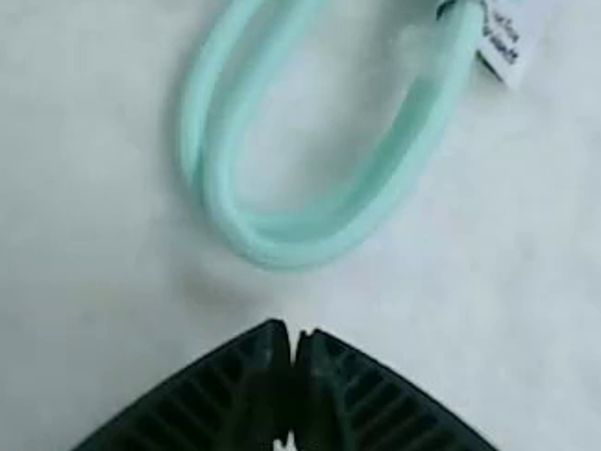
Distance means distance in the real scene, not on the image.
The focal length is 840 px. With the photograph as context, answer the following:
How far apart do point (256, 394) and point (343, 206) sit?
49 millimetres

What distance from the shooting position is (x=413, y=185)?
0.164 meters

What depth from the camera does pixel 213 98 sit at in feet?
0.515

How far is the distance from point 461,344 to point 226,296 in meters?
0.047

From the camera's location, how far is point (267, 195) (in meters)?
0.159

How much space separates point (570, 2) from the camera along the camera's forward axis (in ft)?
0.552

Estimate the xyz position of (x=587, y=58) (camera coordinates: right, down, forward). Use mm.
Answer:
(58, -34, 169)

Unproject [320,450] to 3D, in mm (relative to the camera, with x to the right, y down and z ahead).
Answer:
(3, 32, 121)

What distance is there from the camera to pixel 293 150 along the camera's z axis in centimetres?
16.1

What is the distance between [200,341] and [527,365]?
0.064 m

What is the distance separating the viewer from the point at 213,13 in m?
0.159

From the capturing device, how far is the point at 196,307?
15.6cm

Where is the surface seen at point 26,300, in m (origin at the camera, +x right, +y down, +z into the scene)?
(-0.049, 0.013, 0.152)

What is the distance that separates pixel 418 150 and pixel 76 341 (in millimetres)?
71

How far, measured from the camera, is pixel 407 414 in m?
0.112

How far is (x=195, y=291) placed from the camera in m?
0.156

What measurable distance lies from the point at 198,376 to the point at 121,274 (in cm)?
3.9
